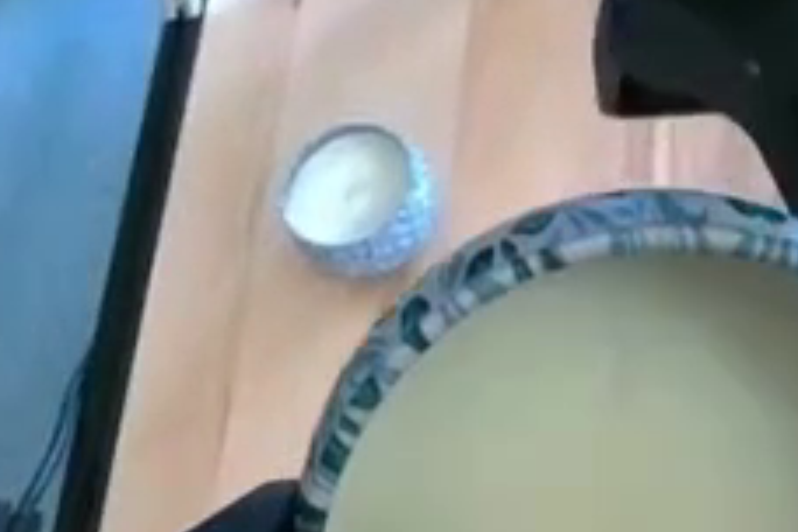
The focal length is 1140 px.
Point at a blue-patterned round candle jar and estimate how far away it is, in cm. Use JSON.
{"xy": [362, 197], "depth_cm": 47.7}
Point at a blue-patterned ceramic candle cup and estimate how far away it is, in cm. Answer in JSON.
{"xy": [663, 526], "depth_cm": 9.4}
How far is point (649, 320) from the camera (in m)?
0.088
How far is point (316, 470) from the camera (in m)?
0.089
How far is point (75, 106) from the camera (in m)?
1.716
